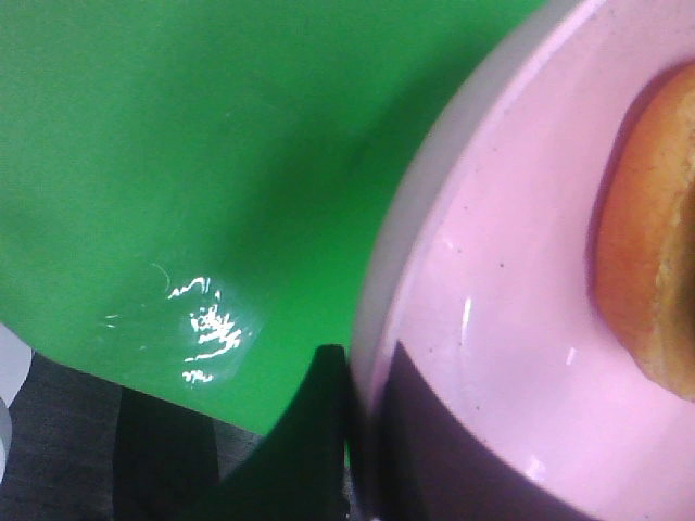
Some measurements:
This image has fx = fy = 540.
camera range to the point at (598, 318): 15.6 centimeters
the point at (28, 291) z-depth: 18.6 centimeters
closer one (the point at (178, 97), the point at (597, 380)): The point at (597, 380)
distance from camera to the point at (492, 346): 14.3 centimeters
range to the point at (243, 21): 19.0 centimeters
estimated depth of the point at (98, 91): 17.8 centimeters
